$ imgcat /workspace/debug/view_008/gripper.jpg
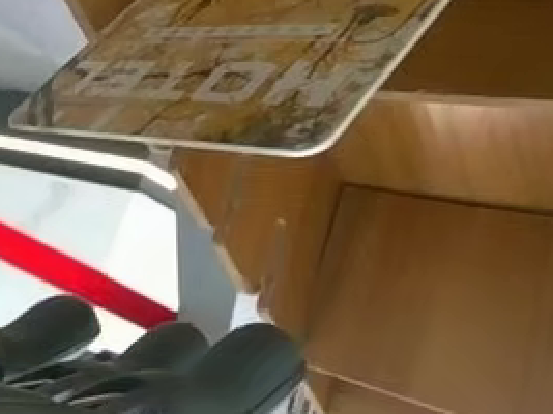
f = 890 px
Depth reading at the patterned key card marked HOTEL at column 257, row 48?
around 11.4 centimetres
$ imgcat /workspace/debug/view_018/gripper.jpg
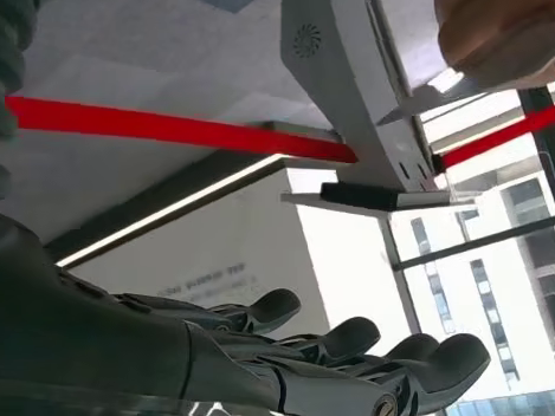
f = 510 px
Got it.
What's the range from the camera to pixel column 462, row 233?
around 356.5 centimetres
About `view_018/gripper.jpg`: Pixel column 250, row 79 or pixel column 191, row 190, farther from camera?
pixel column 191, row 190
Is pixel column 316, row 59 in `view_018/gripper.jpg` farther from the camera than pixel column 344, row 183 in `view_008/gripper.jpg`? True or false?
true
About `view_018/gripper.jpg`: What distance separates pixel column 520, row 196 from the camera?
around 329.9 centimetres
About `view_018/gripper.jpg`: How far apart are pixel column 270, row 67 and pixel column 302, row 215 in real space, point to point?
around 96.1 centimetres
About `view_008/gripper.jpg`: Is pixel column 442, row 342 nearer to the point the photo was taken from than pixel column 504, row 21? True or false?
false
